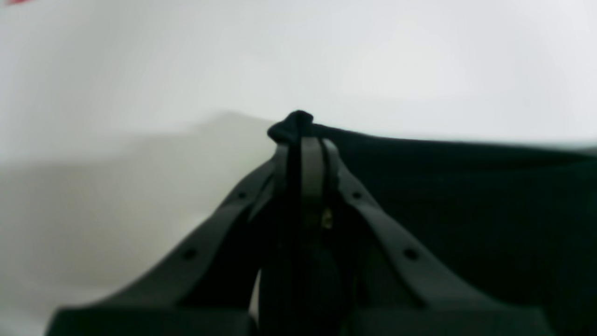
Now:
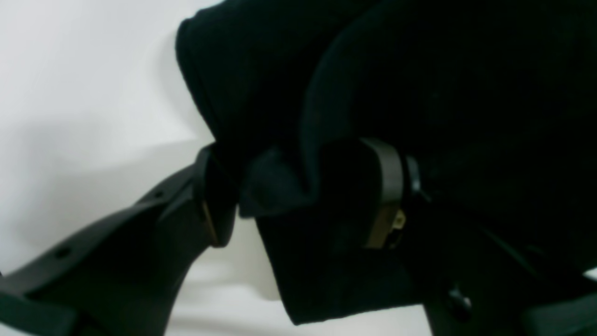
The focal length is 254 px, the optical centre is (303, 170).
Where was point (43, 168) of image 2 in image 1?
out of view
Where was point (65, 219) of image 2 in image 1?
out of view
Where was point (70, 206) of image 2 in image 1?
out of view
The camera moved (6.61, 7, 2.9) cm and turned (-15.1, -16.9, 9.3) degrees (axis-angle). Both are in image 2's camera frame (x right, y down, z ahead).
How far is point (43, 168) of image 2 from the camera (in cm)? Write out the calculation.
Match in image 1: out of view, so can't triangulate
Estimated depth ≈ 17.2 cm
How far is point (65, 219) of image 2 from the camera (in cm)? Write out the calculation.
Match in image 1: out of view, so can't triangulate
Estimated depth ≈ 18.3 cm
